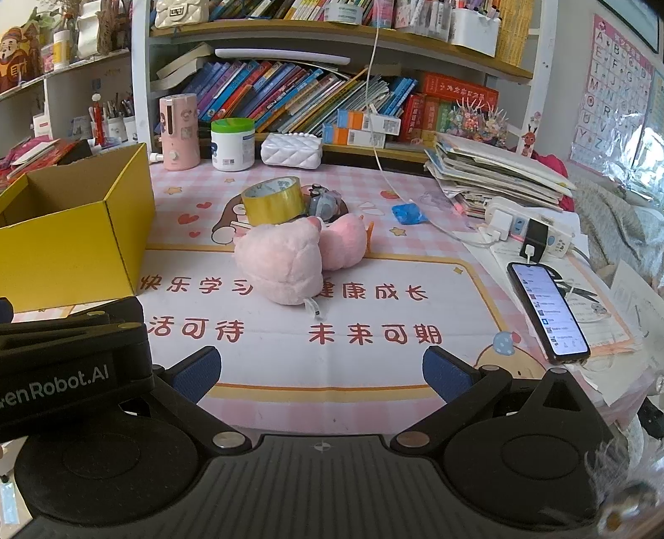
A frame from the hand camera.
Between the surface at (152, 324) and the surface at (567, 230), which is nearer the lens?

The surface at (152, 324).

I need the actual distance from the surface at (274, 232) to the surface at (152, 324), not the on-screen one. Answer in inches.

Roughly 6.2 inches.

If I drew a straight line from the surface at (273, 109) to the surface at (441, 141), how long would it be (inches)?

Roughly 16.1 inches.

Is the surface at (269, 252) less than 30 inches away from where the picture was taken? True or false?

True.

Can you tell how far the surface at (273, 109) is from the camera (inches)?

Roughly 27.1 inches.

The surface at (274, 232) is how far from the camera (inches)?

Roughly 11.5 inches.

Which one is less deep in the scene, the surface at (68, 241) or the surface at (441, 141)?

The surface at (68, 241).

